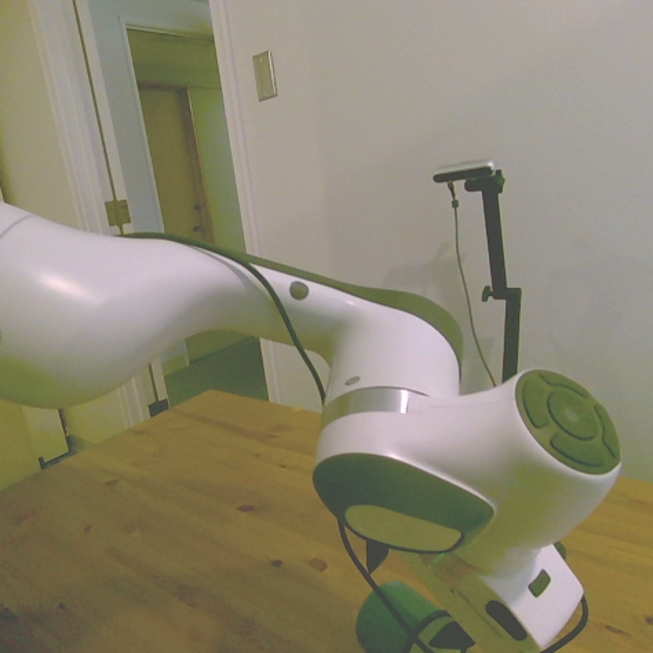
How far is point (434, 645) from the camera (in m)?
0.518
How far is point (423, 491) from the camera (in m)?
0.307
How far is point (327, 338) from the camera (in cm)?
40.7
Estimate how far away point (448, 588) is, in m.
0.448
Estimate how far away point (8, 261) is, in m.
0.277
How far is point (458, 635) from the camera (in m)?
0.478
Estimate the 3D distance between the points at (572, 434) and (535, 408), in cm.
2.3
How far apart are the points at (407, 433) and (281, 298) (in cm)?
12.9
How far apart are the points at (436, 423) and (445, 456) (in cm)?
1.9
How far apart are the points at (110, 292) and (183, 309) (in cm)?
5.8
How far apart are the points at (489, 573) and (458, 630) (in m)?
0.140
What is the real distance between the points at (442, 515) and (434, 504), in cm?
0.8
